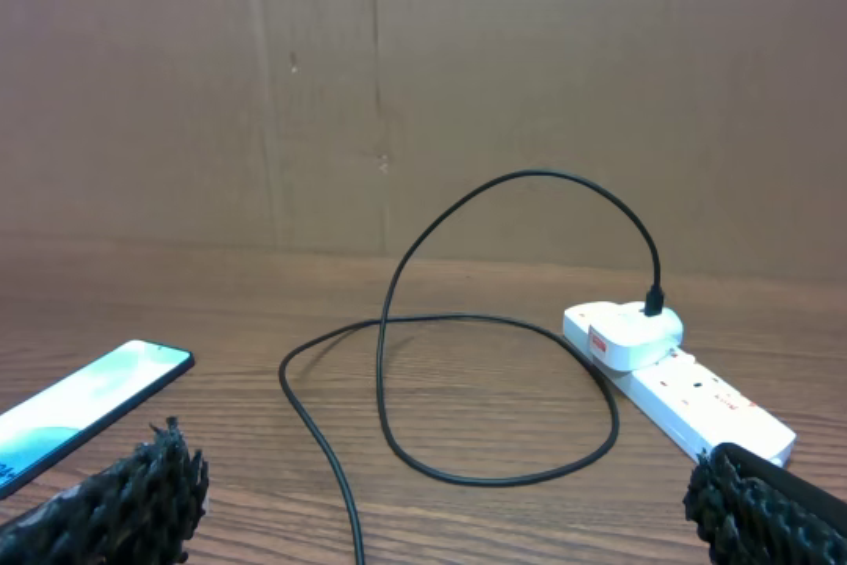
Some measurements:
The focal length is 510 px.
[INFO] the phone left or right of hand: Left
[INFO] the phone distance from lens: 33.6 cm
